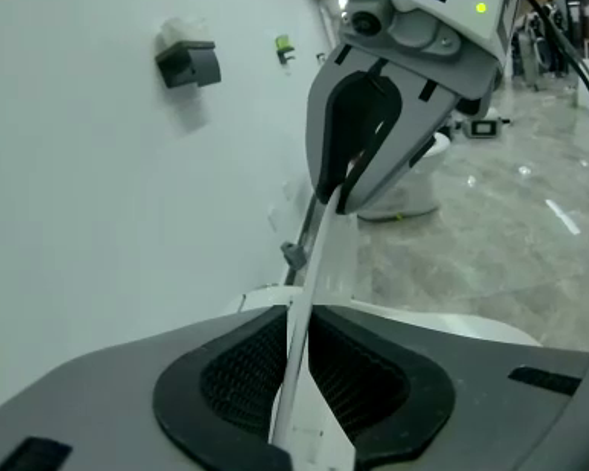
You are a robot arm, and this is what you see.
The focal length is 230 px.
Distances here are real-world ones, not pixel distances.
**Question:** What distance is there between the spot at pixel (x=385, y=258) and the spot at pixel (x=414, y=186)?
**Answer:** 46.0 centimetres.

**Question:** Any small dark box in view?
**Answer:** Yes.

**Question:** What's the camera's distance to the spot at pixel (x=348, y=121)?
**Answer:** 15.7 centimetres.

